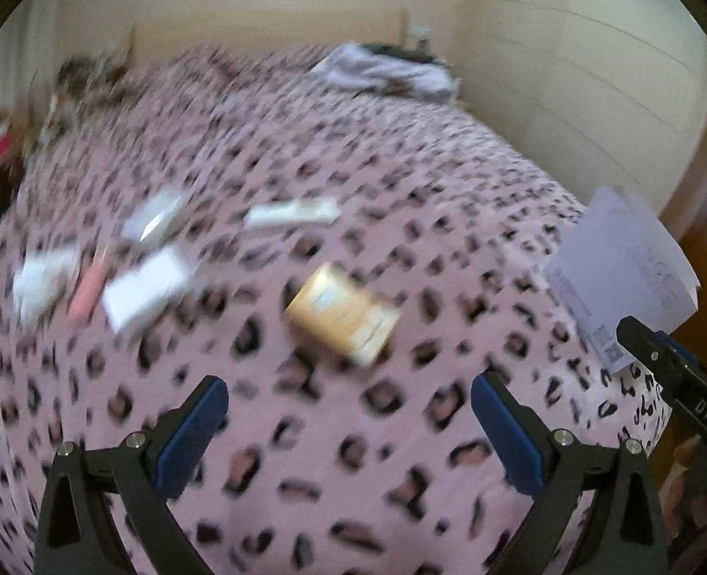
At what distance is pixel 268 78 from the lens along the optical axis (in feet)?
2.709

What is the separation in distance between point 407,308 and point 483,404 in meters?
0.194

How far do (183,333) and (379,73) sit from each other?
1.020 m

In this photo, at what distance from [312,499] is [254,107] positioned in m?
0.708

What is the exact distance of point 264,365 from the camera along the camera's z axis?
0.246m

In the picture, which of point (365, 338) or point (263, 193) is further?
point (263, 193)

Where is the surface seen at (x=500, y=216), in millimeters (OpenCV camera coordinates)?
(233, -112, 413)

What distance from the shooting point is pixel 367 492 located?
188 millimetres

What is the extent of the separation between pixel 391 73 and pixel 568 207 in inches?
29.41

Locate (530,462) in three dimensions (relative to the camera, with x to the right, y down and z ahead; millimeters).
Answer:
(50, 48, 60)

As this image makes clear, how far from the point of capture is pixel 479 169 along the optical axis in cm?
53.2

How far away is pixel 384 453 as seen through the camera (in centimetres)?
21.2

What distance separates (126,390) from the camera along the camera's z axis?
0.202 meters

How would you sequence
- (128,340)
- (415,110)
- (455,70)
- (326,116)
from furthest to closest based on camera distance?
(455,70) > (415,110) > (326,116) > (128,340)

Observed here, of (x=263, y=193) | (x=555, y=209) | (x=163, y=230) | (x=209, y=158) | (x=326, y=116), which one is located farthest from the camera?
(x=326, y=116)

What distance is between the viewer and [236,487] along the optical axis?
0.580 ft

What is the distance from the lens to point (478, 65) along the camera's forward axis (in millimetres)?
1340

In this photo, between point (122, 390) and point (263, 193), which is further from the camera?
point (263, 193)

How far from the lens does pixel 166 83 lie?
2.163 ft

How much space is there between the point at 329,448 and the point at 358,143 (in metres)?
0.503

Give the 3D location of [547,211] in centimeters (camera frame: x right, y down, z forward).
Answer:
(37.2, -14.7, 46.0)

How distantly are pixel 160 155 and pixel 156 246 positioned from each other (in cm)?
28.9
